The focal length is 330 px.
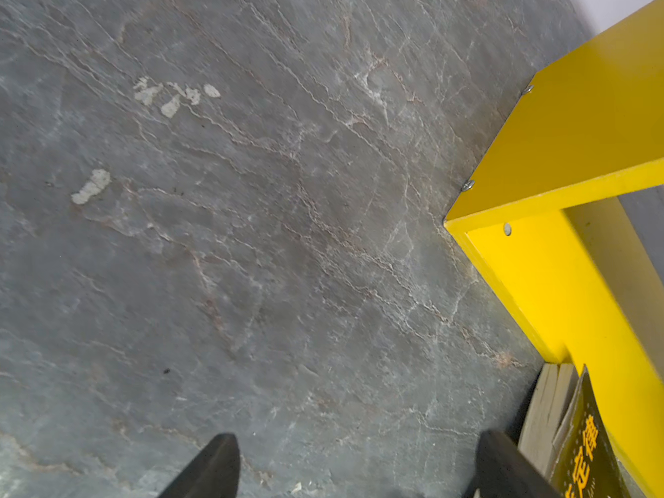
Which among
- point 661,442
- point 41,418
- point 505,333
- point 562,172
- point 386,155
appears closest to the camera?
point 41,418

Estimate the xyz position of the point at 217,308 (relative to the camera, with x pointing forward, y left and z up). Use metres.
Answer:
(0.163, 0.054, -0.027)

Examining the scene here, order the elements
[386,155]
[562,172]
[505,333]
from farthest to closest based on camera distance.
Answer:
[505,333] > [386,155] > [562,172]

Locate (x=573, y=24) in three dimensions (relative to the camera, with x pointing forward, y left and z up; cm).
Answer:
(36.4, -26.8, 23.2)

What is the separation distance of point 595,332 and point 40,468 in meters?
0.387

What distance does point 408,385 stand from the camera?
206mm

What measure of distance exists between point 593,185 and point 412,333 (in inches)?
4.82

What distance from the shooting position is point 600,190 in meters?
0.153

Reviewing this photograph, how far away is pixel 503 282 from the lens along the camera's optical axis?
24.2 centimetres

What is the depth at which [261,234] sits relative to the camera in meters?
0.177

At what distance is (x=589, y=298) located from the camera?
0.962ft

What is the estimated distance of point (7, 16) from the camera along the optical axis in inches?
5.67

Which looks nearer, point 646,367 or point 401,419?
point 401,419

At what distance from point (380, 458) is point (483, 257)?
0.143m

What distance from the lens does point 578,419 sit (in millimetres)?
232

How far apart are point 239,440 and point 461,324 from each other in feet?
0.522

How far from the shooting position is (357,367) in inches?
7.57

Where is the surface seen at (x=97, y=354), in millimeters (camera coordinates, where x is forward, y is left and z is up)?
(141, 95, -40)

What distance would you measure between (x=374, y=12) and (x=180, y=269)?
200mm

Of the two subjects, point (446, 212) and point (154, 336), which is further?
point (446, 212)

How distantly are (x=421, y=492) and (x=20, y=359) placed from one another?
21.2cm

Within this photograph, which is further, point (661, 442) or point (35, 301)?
point (661, 442)

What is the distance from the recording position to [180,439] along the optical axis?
149 millimetres
